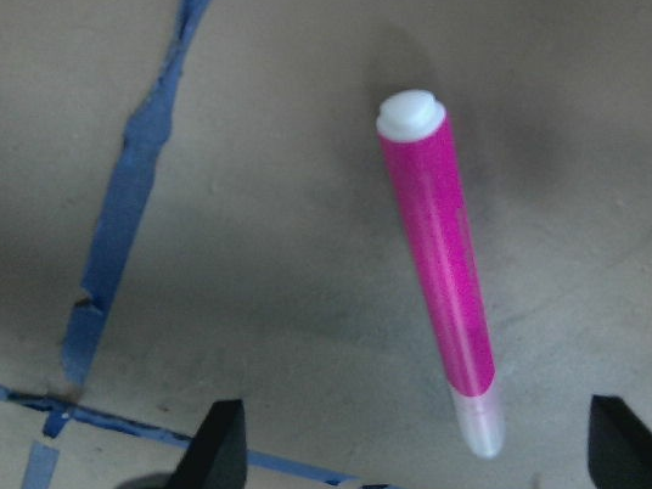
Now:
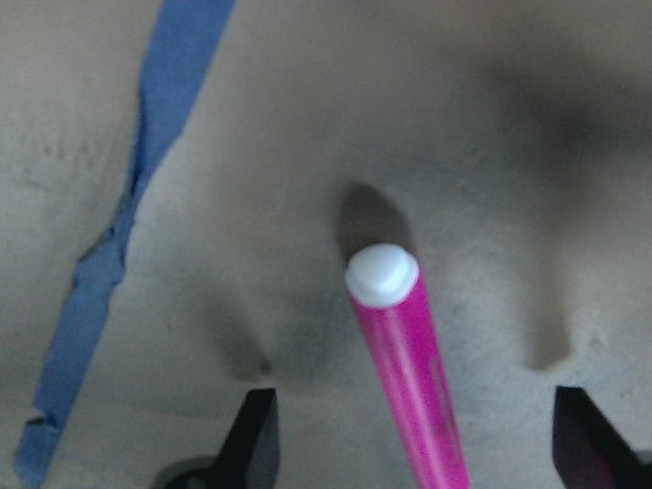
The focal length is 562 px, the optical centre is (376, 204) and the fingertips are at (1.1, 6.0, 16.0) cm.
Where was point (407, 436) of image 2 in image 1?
[434, 297]
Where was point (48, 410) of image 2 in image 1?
[94, 290]
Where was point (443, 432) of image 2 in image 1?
[468, 298]
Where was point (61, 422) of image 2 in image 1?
[106, 304]
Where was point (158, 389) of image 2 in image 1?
[198, 266]
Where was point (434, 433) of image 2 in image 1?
[459, 293]
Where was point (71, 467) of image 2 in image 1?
[113, 358]
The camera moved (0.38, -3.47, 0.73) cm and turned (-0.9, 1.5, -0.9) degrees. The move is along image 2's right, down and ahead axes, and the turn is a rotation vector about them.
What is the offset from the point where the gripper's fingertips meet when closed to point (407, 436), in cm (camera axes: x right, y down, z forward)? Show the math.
Same point in image 1: (434, 297)
Lens distortion: small
With the camera's turn undone = (434, 297) rotated by (0.9, -1.5, 0.9) degrees = (418, 289)
Parallax in y = 289 - 436 = -147 px
Pixels from centre = 289 - 204 = 85 px
Depth = (focal length · move down - pixels from centre · move ahead) / parallax = (562 · (-3.47) - 85 · 0.73) / (-147) = (-1950.14 - 62.05) / (-147) = -2012.19 / (-147) = 13.7 cm
Right of the camera = (x - centre x) · depth / focal length = (407 - 376) · 13.7 / 562 = 0.8 cm
Down from the camera = (y - centre y) · depth / focal length = (436 - 204) · 13.7 / 562 = 5.7 cm
Offset = (right, down, depth) - fingertips = (0.8, 5.7, 13.7) - (1.1, 6.0, 16.0) = (-0.3, -0.3, -2.3) cm
Is that point where the fingertips would close? yes
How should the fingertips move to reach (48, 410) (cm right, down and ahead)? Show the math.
Same point in image 1: (94, 290)
Lens distortion: small
With the camera's turn undone = (94, 290) rotated by (0.9, -1.5, 0.9) degrees = (75, 277)
Parallax in y = 277 - 410 = -133 px
Pixels from centre = 277 - 204 = 73 px
Depth = (focal length · move down - pixels from centre · move ahead) / parallax = (562 · (-3.47) - 73 · 0.73) / (-133) = (-1950.14 - 53.29) / (-133) = -2003.43 / (-133) = 15.1 cm
Right of the camera = (x - centre x) · depth / focal length = (48 - 376) · 15.1 / 562 = -8.8 cm
Down from the camera = (y - centre y) · depth / focal length = (410 - 204) · 15.1 / 562 = 5.5 cm
Offset = (right, down, depth) - fingertips = (-8.8, 5.5, 15.1) - (1.1, 6.0, 16.0) = (-9.9, -0.5, -0.9) cm
Is that point where the fingertips would close? no
